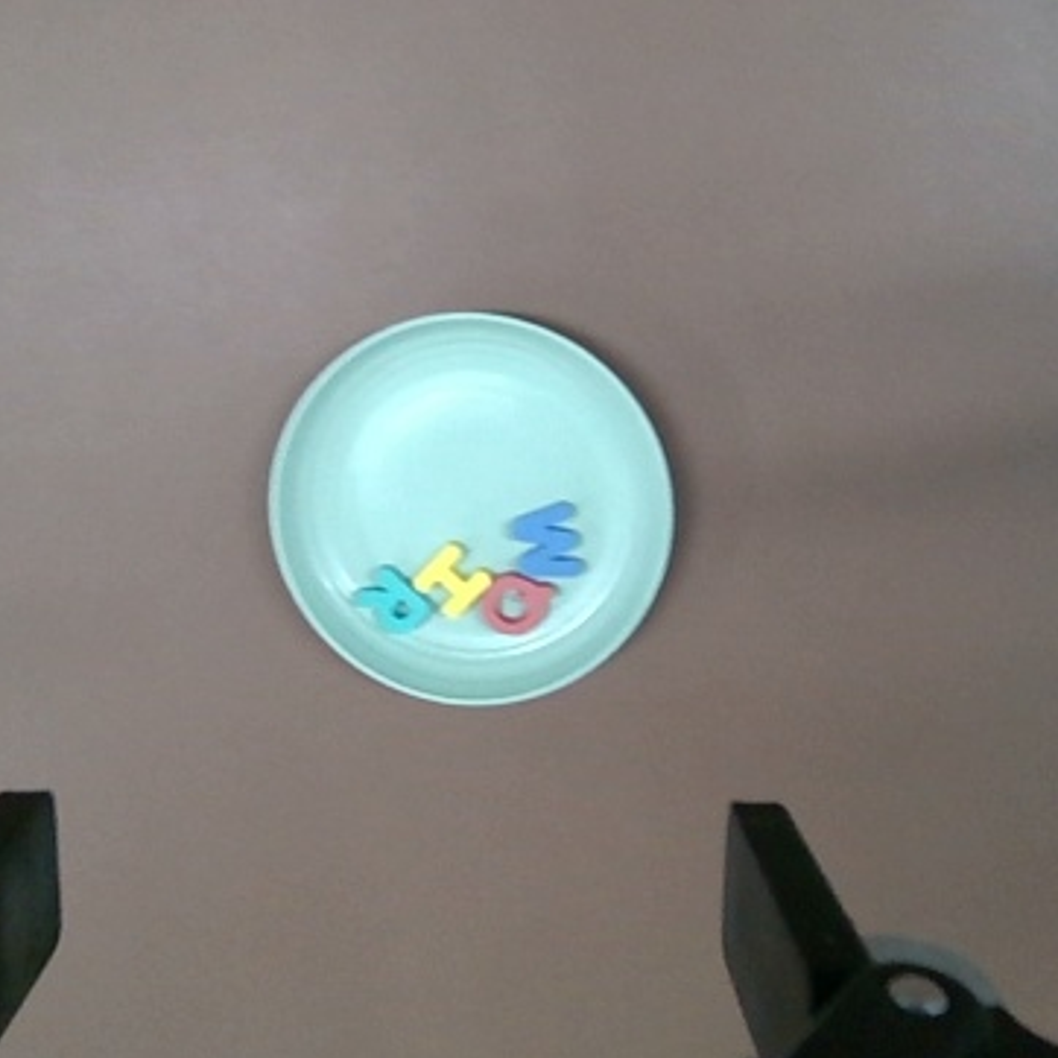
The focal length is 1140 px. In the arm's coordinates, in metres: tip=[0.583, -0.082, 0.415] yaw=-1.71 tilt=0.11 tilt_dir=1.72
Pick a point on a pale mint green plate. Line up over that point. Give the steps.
Pale mint green plate: pixel (451, 425)
Spot straight below the gripper: (535, 453)
Offset right in the picture ~ -0.042 m
Offset up in the picture ~ 0.014 m
Picture right, in the arm's axes = (cos(yaw), sin(yaw)) = (cos(-1.71), sin(-1.71)) = (-0.139, -0.990)
Picture up, in the arm's axes = (-sin(yaw), cos(yaw)) = (0.990, -0.139)
Move = offset right * picture right + offset up * picture up = -0.042 * (-0.139, -0.990) + 0.014 * (0.990, -0.139) = (0.020, 0.040) m
Target = tip + move = (0.583, -0.082) + (0.020, 0.040) = (0.603, -0.042) m
Length of the move = sqrt(0.020**2 + 0.040**2) = 0.045 m
Lined up to begin with (within 0.02 m)? 0.045 >= 0.02, so no
